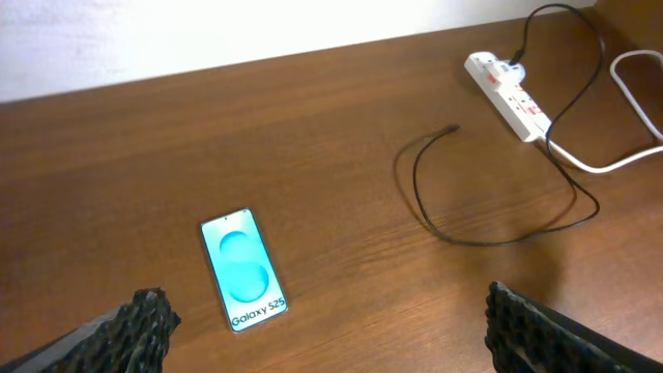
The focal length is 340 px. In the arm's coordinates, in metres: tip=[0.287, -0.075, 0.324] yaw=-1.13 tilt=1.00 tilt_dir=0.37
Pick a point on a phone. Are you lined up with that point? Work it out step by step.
Phone: at (247, 281)
Spot straight below the gripper: (297, 367)
Offset right in the image ≈ -0.067 m
Offset up in the image ≈ 0.094 m
Image right, in the arm's axes = (cos(yaw), sin(yaw)) = (cos(-1.13), sin(-1.13)) = (0.427, -0.904)
Image up, in the arm's axes = (-sin(yaw), cos(yaw)) = (0.904, 0.427)
Move = offset right * image right + offset up * image up = -0.067 * (0.427, -0.904) + 0.094 * (0.904, 0.427) = (0.056, 0.101) m
Target = tip + move = (0.287, -0.075) + (0.056, 0.101) = (0.343, 0.026) m
Distance to move = sqrt(0.056^2 + 0.101^2) = 0.115 m
Lined up (within 0.02 m)? 0.115 >= 0.02, so no
